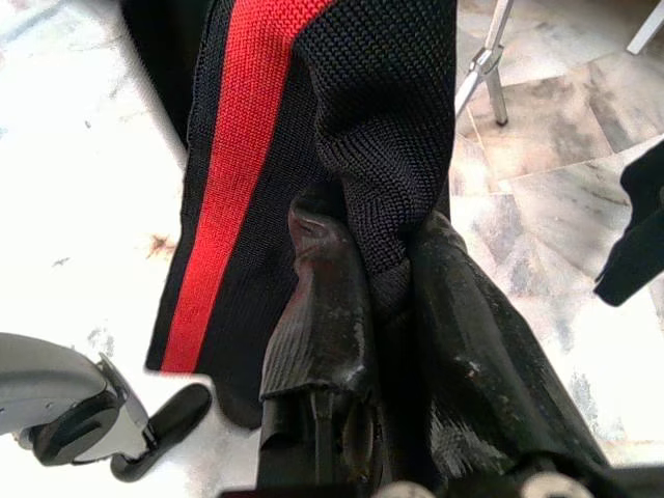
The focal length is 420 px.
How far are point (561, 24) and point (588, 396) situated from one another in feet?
3.691

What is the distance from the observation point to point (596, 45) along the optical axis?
124.5 centimetres

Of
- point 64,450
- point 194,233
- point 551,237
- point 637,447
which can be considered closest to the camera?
point 194,233

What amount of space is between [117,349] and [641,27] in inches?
66.19

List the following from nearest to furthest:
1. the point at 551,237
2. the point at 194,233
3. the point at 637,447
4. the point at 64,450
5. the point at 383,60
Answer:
the point at 383,60
the point at 194,233
the point at 64,450
the point at 637,447
the point at 551,237

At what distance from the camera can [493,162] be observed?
3.381 feet

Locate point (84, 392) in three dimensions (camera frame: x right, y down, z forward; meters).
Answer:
(-0.230, 0.139, 0.386)

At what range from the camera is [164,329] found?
14.6 centimetres

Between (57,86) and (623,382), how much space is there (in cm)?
155.2

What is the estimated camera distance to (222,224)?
117mm

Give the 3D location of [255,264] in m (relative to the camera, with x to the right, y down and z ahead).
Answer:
(-0.022, 0.006, 0.123)

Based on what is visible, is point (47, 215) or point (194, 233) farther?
point (47, 215)

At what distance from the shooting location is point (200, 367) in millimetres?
154

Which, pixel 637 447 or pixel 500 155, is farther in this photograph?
pixel 500 155

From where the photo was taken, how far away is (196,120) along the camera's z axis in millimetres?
101

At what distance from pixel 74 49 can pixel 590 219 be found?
1.504 metres

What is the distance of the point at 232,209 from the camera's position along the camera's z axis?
4.49 inches

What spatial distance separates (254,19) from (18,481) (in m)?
0.893

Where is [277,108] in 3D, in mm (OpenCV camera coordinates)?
(-12, -29, 91)

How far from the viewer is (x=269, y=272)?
0.405ft

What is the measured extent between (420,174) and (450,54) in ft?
0.062

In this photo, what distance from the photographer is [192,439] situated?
0.741 meters
